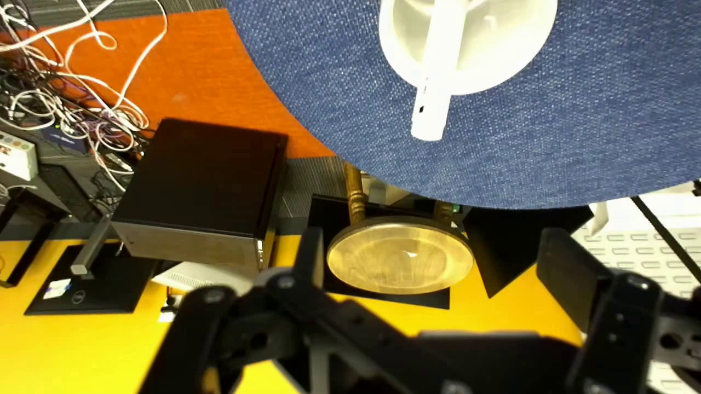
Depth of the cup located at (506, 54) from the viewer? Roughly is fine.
Approx. 23 cm.
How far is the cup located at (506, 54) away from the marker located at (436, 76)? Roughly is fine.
Approx. 4 cm.
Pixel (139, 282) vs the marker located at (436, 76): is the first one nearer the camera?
No.
